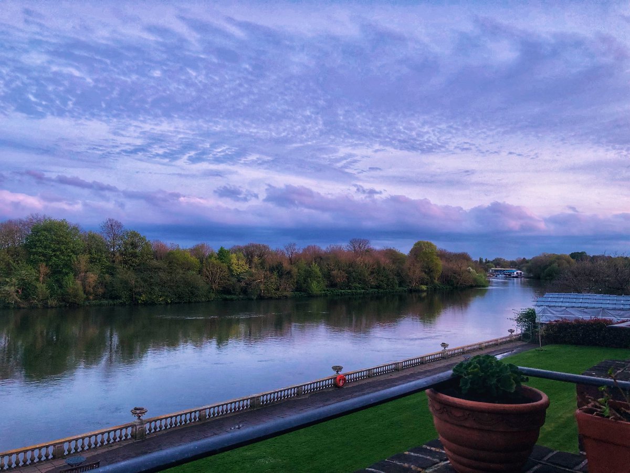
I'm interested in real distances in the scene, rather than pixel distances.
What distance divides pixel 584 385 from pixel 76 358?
28179 mm

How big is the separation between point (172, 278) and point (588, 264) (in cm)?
4489

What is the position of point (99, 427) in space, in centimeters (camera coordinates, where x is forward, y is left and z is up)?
(1617, 776, -687)

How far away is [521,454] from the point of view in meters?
2.45

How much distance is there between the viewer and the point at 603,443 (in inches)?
89.7

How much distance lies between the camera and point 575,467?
282 cm

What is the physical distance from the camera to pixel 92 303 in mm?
49719

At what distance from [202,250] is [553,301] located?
1943 inches

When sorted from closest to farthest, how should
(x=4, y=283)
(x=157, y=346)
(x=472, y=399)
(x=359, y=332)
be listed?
1. (x=472, y=399)
2. (x=157, y=346)
3. (x=359, y=332)
4. (x=4, y=283)

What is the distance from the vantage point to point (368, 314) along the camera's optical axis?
4756 centimetres

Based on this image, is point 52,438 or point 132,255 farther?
point 132,255

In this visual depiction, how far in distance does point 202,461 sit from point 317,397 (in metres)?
7.25

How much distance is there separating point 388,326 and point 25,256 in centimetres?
4189

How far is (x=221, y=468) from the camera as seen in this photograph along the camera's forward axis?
33.7ft

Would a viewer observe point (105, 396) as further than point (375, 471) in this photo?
Yes

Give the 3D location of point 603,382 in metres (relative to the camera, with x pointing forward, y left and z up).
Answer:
(2.65, -1.70, -0.86)

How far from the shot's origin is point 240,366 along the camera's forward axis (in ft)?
81.1

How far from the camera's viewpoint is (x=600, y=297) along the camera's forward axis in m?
28.0

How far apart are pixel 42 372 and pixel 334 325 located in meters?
22.4

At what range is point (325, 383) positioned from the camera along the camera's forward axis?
19.0m

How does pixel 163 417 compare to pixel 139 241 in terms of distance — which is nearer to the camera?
pixel 163 417

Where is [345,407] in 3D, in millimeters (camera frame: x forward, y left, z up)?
(1909, -131, -727)

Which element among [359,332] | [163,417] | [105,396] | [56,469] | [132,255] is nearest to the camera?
[56,469]
